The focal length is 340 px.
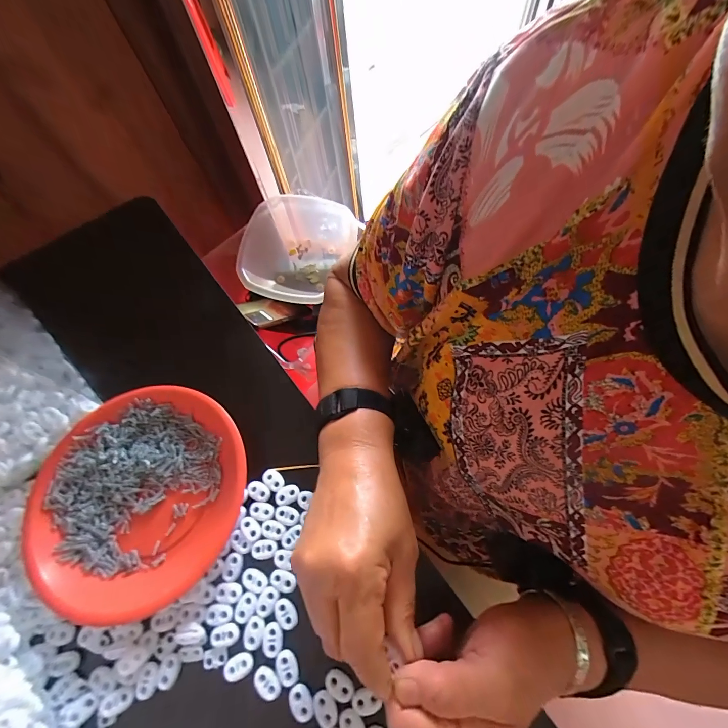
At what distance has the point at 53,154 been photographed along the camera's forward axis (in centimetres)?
47.1

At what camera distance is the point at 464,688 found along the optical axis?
0.572ft

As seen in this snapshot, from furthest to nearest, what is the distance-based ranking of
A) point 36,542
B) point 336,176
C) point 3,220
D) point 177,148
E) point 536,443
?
point 336,176
point 177,148
point 3,220
point 36,542
point 536,443

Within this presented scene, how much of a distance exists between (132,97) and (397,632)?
0.727 meters

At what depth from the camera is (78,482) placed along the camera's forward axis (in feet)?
1.072

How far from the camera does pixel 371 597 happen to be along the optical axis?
0.578ft

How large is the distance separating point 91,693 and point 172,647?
0.207 feet

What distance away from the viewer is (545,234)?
0.174 meters

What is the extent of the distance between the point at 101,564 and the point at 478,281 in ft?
1.277

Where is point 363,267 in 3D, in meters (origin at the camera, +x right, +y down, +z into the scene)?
(0.000, -0.085, 0.295)

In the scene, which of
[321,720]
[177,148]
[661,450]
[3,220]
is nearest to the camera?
[661,450]

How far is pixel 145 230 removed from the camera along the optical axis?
395 millimetres

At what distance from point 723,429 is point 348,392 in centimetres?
21.9

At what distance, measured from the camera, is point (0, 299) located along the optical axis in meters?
0.429

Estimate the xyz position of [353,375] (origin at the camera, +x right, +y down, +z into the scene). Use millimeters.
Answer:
(-8, 10, 289)

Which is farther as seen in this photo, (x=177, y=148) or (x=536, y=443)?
(x=177, y=148)

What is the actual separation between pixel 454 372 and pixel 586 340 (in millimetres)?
85

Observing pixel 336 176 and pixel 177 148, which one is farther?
pixel 336 176

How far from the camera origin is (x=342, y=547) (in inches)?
7.32

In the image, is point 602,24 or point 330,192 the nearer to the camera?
point 602,24

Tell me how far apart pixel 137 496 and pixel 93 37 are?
0.585m

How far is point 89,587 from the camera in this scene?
290 mm

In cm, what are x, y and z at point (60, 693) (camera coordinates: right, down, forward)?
(-23.7, 25.7, 27.0)
